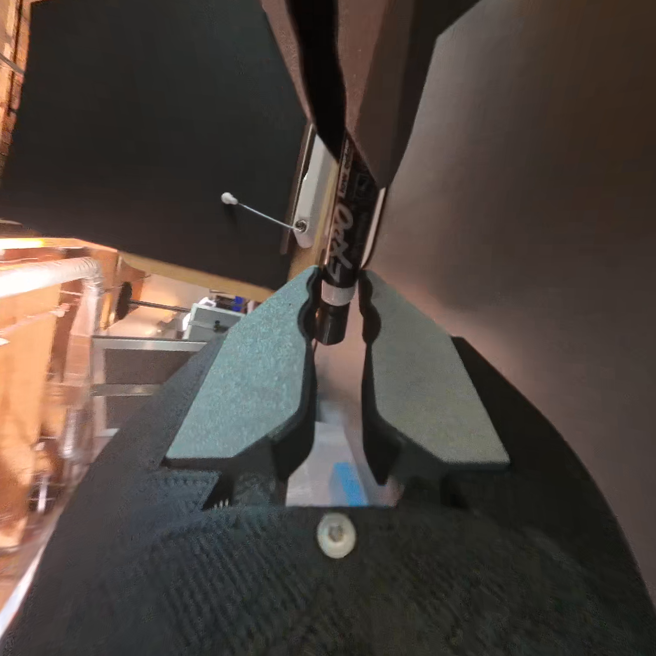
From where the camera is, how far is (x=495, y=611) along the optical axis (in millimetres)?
45

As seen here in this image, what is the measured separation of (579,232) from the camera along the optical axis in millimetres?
139

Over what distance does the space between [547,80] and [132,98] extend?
39.5 cm

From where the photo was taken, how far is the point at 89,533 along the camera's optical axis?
5.8 centimetres

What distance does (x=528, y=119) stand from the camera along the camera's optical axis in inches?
6.92

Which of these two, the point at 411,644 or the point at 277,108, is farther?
the point at 277,108

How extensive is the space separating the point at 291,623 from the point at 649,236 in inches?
6.21

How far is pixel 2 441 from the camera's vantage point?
16.008ft

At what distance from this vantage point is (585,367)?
0.131 meters

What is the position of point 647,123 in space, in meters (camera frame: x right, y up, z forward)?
(0.125, 0.080, 0.118)

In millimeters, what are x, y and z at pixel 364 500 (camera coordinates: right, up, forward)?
(31, -139, 283)

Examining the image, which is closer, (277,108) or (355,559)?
(355,559)

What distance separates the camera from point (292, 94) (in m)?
0.294

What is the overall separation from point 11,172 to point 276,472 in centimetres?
58.8

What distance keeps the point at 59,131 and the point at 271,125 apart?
29.1 centimetres

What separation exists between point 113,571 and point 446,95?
343mm

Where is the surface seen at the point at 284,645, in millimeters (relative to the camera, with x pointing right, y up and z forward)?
(-5, -38, 43)

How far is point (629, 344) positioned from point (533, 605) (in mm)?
115

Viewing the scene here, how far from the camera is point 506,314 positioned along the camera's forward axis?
0.568 feet

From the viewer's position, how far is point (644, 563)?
108mm
